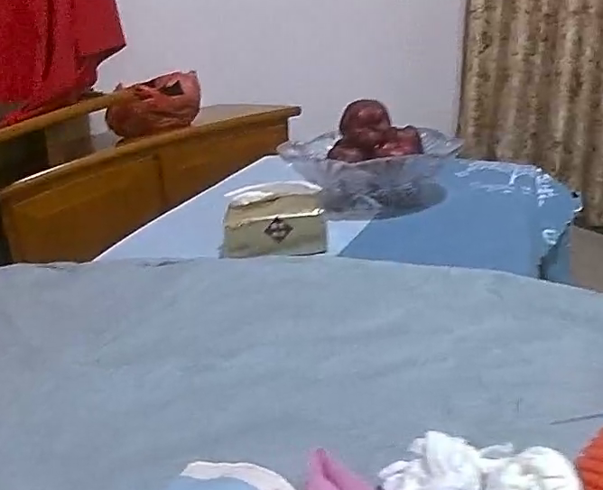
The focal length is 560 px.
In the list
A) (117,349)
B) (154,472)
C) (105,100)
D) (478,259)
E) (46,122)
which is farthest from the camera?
(105,100)

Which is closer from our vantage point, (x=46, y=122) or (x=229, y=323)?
(x=229, y=323)

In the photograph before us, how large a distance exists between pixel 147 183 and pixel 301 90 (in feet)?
2.931

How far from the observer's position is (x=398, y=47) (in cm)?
225.7

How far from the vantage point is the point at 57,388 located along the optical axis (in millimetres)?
442

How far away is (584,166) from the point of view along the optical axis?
82.73 inches

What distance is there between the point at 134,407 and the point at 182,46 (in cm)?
152.9

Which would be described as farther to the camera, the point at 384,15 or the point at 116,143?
the point at 384,15

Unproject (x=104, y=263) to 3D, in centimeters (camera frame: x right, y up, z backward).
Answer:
(-25.9, -1.1, -70.0)

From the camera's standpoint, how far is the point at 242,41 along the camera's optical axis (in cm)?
183.0

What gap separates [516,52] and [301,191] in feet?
6.608

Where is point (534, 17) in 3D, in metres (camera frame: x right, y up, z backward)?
(0.914, 1.043, -2.142)

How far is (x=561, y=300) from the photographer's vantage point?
463 millimetres

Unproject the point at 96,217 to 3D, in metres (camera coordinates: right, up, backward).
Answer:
(-0.485, 0.085, -1.250)

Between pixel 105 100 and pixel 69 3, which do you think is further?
pixel 105 100

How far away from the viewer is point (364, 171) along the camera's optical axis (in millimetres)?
717

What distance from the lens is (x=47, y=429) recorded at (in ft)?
1.274

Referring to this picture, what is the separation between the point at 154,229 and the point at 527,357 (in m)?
0.593

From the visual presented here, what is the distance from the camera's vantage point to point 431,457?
0.838 feet

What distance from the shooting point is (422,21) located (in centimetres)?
229.1

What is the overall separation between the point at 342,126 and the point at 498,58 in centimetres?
187.6

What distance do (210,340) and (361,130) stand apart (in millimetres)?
409

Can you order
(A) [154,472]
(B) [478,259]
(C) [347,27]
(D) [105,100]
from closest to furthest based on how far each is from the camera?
(A) [154,472]
(B) [478,259]
(D) [105,100]
(C) [347,27]
